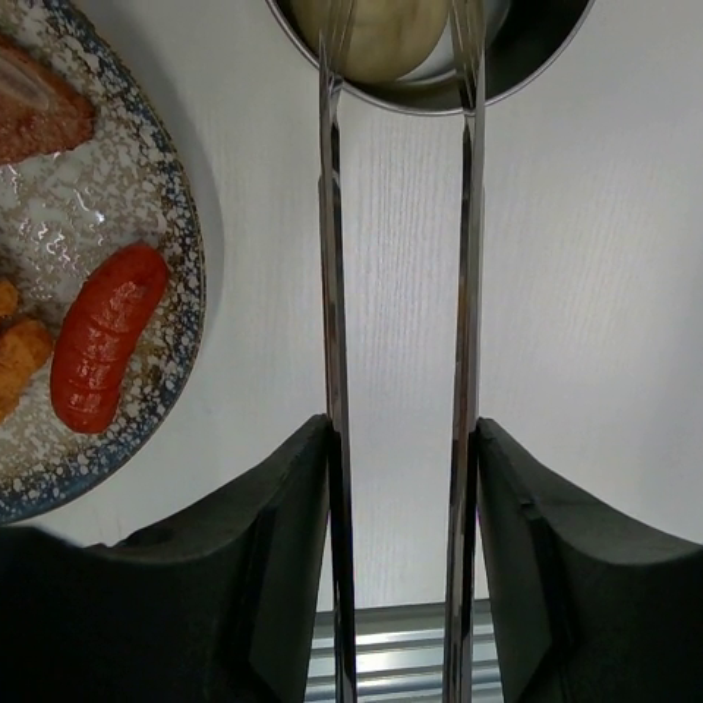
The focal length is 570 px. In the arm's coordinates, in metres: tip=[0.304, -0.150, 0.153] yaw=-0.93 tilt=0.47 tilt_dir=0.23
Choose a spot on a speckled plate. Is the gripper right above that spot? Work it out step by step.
Speckled plate: pixel (46, 216)
Going straight down, the gripper lands at: (351, 275)
Error right in the image ≈ -0.125 m
Error up in the image ≈ 0.033 m
Image right, in the arm's axes = (cos(yaw), sin(yaw)) = (cos(-0.93), sin(-0.93)) = (0.598, -0.802)
Image up, in the arm's axes = (-sin(yaw), cos(yaw)) = (0.802, 0.598)
Move = error right · image right + error up · image up = -0.125 · (0.598, -0.802) + 0.033 · (0.802, 0.598) = (-0.048, 0.120) m
Target = tip + move = (0.304, -0.150) + (-0.048, 0.120) = (0.256, -0.030) m
Length of the move = √((-0.048)² + 0.120²) = 0.129 m
Lined up (within 0.02 m)? 0.129 ≥ 0.02, so no
